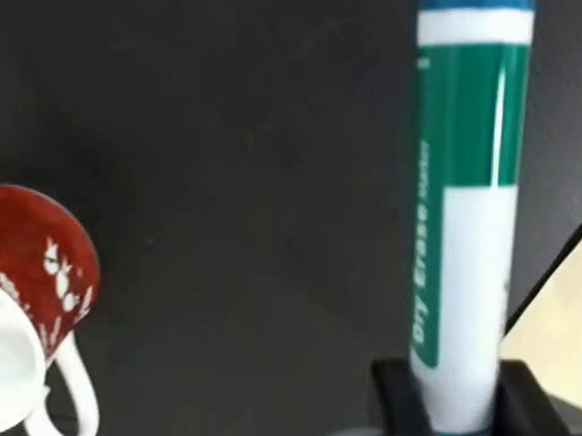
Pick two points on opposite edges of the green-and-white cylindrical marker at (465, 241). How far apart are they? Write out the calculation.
Actual size ≈ 1.7 cm
Opposite edges: (416, 237), (513, 245)
Size in the image = √((513 − 416)² + (245 − 237)²) = 97 px
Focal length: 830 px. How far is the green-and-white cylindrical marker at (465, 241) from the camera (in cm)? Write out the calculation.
Distance = focal length × actual size / size in the image = 830 × 1.7 / 97 = 14.5 cm
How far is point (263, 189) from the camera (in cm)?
41.8
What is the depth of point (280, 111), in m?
0.398
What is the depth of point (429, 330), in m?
0.151
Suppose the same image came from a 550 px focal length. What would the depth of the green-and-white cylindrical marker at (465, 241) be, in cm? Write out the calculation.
Distance = focal length × actual size / size in the image = 550 × 1.7 / 97 = 9.6 cm
